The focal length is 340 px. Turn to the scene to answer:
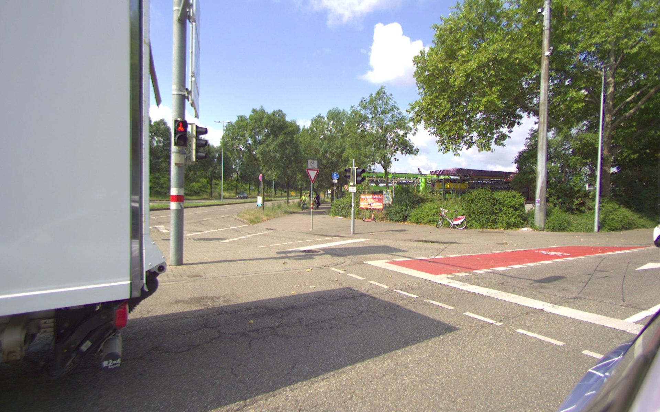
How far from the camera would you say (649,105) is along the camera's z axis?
66.3 ft

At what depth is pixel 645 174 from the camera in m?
23.9

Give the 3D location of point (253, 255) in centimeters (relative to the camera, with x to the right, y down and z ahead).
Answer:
(-201, 145, 955)

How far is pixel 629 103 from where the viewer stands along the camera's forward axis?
20601mm

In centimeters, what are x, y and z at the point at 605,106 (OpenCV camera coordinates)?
(1704, -558, 2076)

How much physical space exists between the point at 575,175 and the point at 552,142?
2.26m

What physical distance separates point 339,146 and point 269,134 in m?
6.24

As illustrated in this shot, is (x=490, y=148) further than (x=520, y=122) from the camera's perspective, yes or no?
No

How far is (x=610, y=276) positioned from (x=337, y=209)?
19.3m

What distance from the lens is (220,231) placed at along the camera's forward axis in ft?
53.8

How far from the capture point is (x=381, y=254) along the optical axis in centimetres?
1019

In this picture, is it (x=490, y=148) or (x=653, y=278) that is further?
(x=490, y=148)

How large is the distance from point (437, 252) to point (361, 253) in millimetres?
2578

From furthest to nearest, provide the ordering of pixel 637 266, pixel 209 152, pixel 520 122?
pixel 209 152 > pixel 520 122 > pixel 637 266

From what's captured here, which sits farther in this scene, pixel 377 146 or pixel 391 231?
pixel 377 146

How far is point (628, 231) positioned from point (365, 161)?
1446 cm

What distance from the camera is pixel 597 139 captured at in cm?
1957

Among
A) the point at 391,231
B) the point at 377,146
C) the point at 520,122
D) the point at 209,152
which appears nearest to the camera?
the point at 391,231

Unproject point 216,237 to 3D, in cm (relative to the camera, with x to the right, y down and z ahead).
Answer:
(-446, 140, 1389)

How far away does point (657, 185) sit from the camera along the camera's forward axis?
2393 cm

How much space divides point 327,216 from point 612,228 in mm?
17745

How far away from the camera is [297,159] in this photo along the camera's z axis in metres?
31.6

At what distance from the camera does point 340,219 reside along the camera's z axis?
77.3 ft
